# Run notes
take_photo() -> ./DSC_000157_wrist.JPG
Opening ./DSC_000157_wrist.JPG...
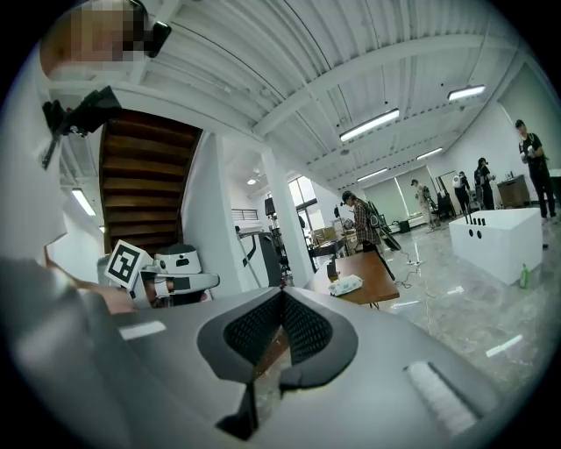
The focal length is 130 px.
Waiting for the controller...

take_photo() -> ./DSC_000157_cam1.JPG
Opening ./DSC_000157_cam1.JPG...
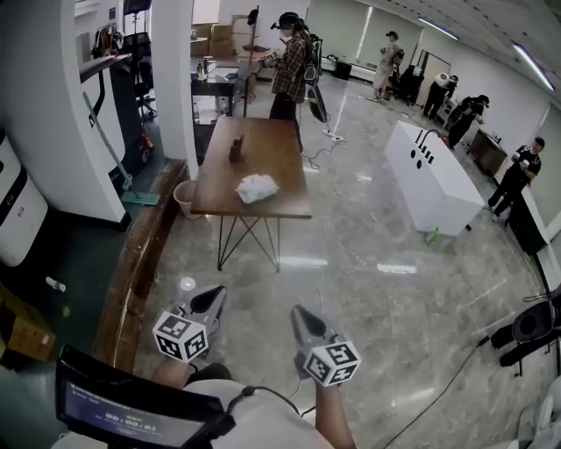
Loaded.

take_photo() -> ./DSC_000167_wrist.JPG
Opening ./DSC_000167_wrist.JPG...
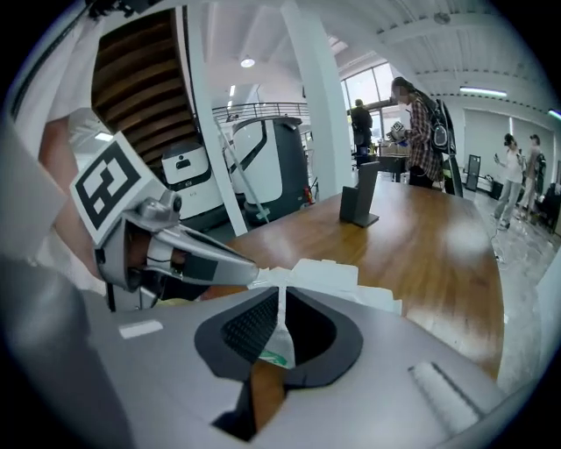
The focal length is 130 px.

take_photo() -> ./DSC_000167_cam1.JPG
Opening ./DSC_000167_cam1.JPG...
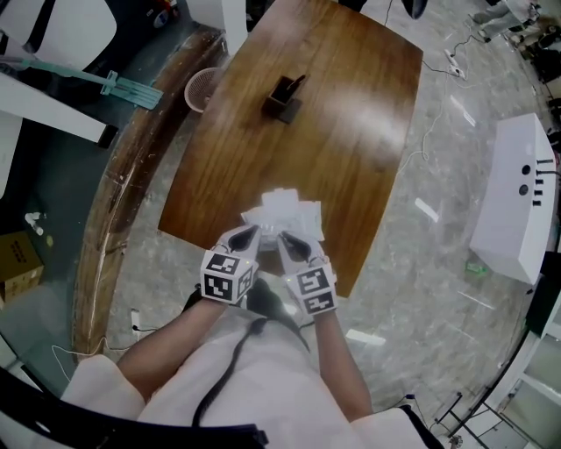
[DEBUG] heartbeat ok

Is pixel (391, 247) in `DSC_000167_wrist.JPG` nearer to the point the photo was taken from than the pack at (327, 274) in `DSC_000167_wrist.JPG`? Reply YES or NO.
NO
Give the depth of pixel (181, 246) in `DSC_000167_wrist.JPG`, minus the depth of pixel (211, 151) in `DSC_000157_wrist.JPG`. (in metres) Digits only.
-1.37
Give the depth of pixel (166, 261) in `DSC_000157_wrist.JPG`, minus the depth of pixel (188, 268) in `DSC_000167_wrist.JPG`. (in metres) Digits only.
1.12
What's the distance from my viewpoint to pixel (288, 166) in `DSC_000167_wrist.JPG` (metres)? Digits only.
1.22
